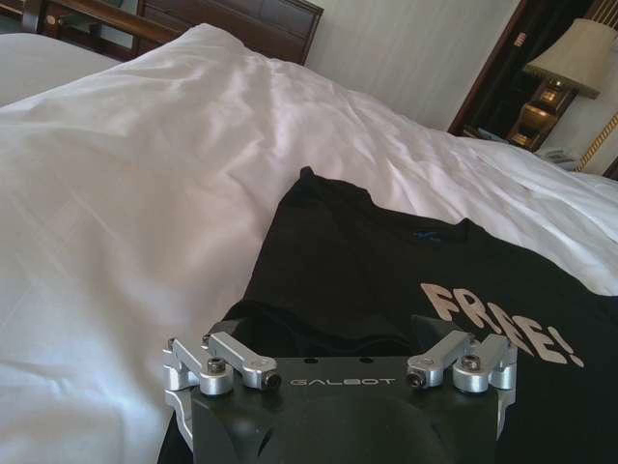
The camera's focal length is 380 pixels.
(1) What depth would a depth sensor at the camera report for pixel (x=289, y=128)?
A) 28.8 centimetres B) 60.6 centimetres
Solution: B
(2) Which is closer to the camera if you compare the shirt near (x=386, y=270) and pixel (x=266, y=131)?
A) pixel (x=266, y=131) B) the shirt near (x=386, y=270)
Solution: B
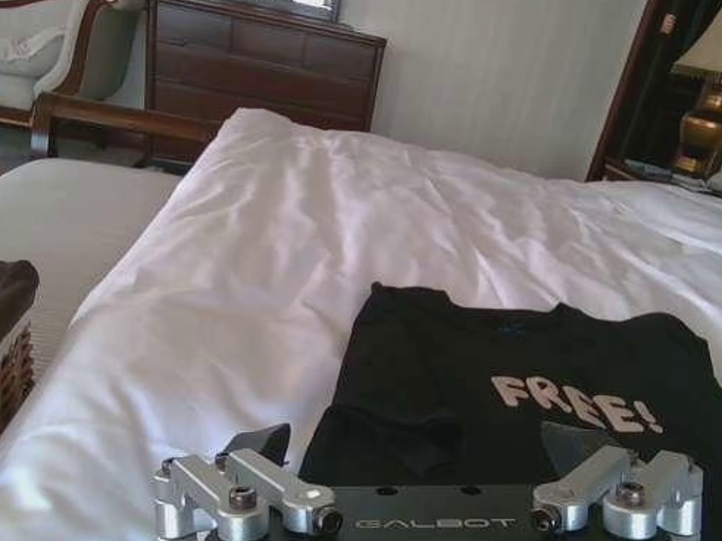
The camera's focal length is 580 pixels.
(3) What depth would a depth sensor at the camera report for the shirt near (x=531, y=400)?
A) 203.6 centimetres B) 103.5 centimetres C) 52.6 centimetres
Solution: C
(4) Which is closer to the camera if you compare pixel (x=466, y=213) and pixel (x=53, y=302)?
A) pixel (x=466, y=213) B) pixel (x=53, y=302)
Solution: B
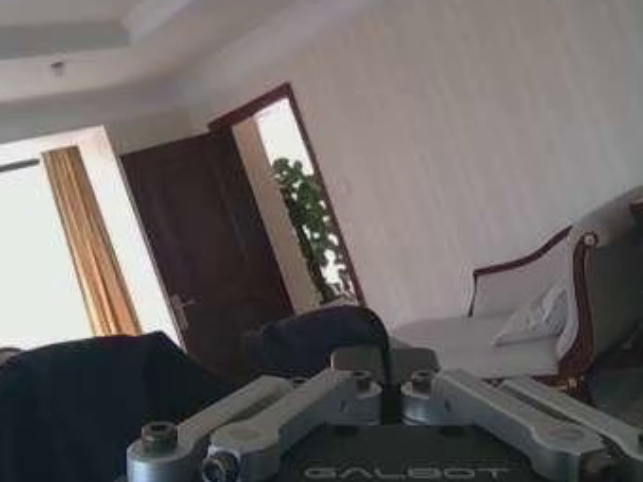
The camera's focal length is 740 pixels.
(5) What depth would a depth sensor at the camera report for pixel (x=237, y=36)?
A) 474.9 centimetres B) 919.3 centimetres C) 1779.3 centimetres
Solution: A
